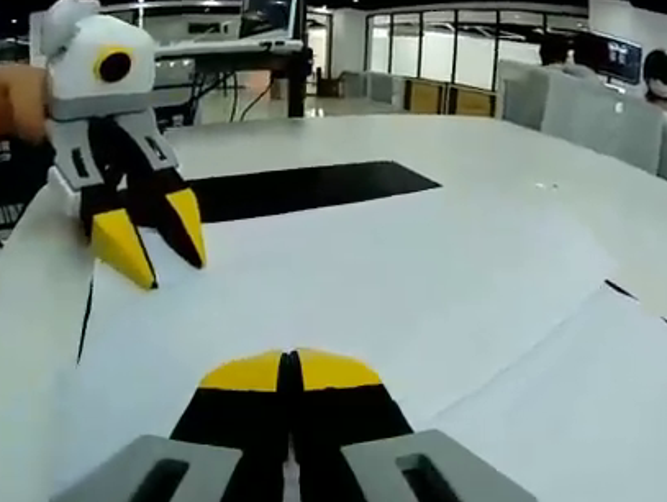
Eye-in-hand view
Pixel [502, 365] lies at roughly 14.2 cm from the camera.
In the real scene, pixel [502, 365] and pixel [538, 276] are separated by 9.7 cm, point to point.
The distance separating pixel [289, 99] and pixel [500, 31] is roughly 573.0 cm.
